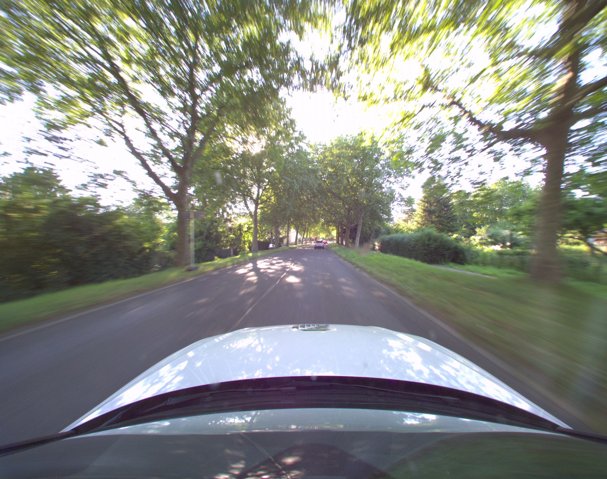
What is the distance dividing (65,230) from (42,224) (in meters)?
0.73

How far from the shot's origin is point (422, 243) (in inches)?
865

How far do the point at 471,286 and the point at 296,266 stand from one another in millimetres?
9135

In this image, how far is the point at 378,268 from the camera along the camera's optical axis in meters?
10.5

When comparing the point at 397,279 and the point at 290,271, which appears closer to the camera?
the point at 397,279

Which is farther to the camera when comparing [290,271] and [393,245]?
[393,245]

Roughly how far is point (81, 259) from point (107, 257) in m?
1.25

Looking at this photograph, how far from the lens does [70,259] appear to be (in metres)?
11.7

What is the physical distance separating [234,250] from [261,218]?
7.42 m

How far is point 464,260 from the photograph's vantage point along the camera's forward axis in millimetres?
20555

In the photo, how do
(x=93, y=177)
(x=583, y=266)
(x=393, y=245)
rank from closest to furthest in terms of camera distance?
(x=93, y=177), (x=583, y=266), (x=393, y=245)

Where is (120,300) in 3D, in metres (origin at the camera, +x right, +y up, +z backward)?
(-4.90, -1.61, -5.94)

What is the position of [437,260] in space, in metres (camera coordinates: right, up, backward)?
(12.74, -2.21, -22.29)

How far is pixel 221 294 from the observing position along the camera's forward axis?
656 cm

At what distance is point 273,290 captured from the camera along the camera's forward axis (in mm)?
6913

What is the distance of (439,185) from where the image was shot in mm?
13082

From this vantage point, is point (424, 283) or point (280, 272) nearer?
point (424, 283)

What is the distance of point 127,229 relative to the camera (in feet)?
49.8

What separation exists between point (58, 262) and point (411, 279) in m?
16.7

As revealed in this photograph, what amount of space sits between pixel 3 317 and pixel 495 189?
15436 millimetres

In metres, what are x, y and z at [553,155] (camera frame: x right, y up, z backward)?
(6.58, 2.18, -6.07)

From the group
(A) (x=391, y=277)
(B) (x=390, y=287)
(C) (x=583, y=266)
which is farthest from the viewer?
(C) (x=583, y=266)

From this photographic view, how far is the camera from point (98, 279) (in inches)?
511
